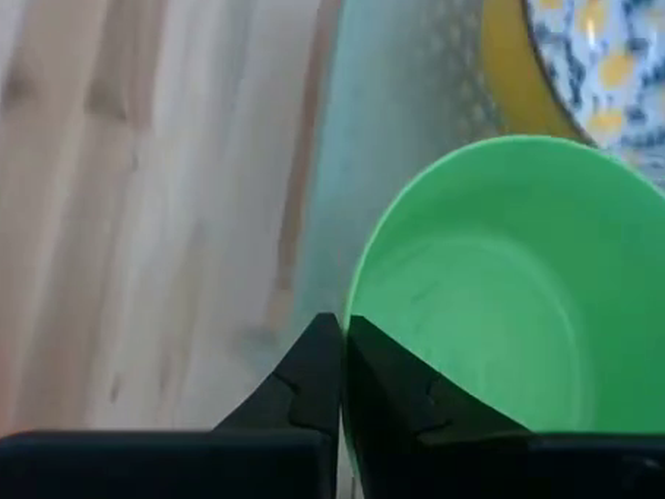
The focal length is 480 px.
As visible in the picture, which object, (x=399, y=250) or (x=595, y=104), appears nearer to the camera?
(x=399, y=250)

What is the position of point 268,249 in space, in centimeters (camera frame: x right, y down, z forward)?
(-4.3, 0.0, 31.0)

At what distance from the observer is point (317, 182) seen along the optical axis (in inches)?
7.17

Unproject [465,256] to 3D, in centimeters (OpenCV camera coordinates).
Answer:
(4.1, 0.2, 15.3)

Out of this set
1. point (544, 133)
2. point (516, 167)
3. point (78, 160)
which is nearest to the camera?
point (516, 167)

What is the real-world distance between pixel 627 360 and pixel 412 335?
67 mm

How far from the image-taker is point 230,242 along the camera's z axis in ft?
0.987

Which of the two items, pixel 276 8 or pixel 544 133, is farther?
pixel 276 8

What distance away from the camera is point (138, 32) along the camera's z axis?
290 mm

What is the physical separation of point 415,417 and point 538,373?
10.7 centimetres

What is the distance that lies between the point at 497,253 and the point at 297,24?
0.251m

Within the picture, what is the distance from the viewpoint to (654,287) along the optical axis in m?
0.146

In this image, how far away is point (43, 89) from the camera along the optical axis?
26.5cm

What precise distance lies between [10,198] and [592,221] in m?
0.279

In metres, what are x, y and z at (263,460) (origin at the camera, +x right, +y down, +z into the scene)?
(-0.005, 0.016, 0.036)

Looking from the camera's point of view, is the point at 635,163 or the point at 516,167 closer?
the point at 516,167

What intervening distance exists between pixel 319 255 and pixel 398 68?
86 mm

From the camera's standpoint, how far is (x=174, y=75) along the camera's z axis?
0.296 m

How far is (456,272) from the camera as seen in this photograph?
15.2 centimetres

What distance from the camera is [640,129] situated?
8.44 inches

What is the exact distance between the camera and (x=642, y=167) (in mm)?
190

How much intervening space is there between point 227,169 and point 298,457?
285mm

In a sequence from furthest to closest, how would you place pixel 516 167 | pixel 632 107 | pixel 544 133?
pixel 632 107 > pixel 544 133 > pixel 516 167
